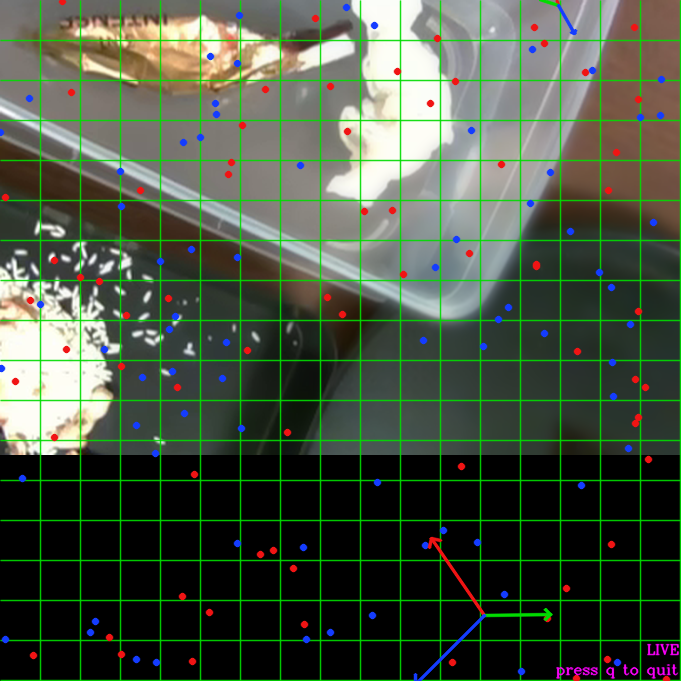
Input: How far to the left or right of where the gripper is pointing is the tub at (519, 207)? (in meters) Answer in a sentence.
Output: The side offset from the fingertips to the tub at (519, 207) works out to 0.098 m right.
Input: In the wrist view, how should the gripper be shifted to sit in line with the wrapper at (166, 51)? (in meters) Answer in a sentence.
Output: Centering the claw on the wrapper at (166, 51) means moving it 0.059 m left and 0.044 m up.
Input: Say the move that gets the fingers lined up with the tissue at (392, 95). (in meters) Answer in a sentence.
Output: To point right at the tissue at (392, 95), I need to shift 0.055 m right and 0.025 m up.
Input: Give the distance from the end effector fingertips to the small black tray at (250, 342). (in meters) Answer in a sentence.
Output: The distance separating the small black tray at (250, 342) from the fingertips is 0.219 m.
